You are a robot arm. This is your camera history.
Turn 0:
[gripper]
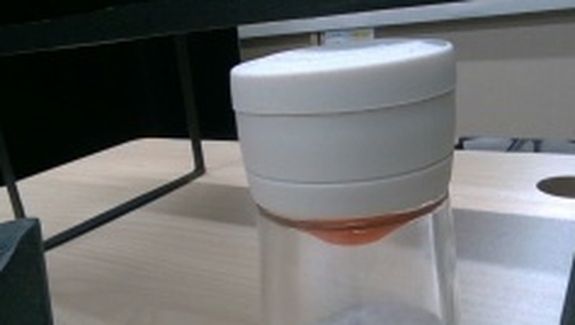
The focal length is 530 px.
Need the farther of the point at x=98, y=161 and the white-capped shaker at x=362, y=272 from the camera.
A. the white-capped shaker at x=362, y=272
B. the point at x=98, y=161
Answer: B
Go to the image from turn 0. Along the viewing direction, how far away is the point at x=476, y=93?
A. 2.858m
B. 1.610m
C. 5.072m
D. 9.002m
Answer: B
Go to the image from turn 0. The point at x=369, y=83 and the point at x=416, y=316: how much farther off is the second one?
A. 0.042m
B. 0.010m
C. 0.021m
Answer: C
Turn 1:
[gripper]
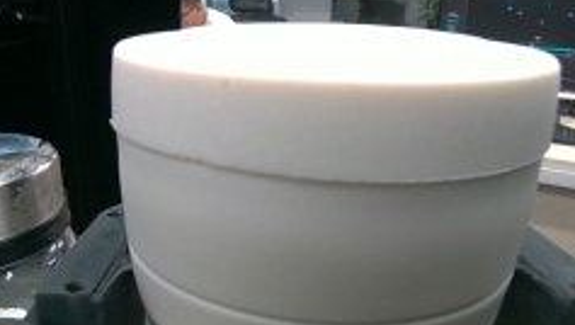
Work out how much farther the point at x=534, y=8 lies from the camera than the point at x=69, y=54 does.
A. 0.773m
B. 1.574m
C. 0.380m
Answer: C
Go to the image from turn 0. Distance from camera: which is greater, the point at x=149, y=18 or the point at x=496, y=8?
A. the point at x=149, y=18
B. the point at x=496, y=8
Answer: B
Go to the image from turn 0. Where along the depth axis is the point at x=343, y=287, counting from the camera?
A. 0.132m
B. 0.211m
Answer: A
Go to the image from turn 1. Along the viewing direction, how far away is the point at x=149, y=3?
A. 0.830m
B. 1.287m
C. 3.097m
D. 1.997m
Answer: B
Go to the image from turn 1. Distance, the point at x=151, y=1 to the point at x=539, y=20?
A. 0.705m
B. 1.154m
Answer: B
